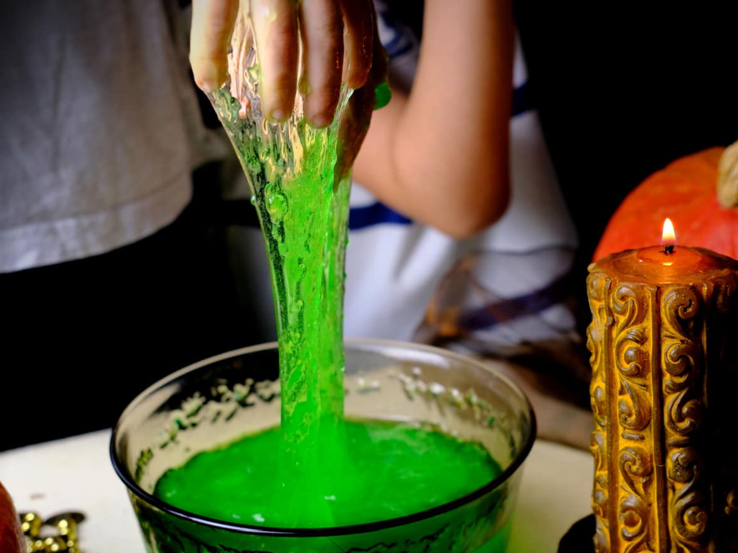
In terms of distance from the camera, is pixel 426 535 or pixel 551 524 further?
pixel 551 524

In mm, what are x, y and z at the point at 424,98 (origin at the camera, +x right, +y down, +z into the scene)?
(68, -218, 1024)

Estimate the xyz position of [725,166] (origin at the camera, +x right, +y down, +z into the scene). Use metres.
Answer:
(0.32, -0.10, 0.73)

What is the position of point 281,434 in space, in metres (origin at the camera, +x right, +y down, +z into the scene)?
(-0.06, 0.11, 0.58)

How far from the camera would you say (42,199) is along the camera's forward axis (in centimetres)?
104

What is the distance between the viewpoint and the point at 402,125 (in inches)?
43.1

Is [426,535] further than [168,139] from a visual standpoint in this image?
No

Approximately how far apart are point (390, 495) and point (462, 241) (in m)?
0.74

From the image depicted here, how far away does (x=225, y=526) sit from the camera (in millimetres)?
474

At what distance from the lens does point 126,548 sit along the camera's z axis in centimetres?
65

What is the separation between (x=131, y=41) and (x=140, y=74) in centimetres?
4

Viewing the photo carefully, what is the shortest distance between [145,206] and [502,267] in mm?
514

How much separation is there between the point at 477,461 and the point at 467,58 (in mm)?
504

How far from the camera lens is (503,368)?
36.8 inches

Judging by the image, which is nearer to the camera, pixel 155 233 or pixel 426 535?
pixel 426 535

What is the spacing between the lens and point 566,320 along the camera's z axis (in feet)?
3.87

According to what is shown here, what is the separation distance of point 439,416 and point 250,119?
33 centimetres

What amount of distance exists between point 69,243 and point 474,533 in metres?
0.71

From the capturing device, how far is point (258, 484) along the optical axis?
0.61 m

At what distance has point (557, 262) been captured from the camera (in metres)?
1.22

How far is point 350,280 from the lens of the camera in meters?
1.31

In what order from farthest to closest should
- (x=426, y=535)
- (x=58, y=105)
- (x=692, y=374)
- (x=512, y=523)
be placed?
(x=58, y=105) → (x=512, y=523) → (x=426, y=535) → (x=692, y=374)

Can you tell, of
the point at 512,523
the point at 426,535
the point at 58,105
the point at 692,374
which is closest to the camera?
the point at 692,374
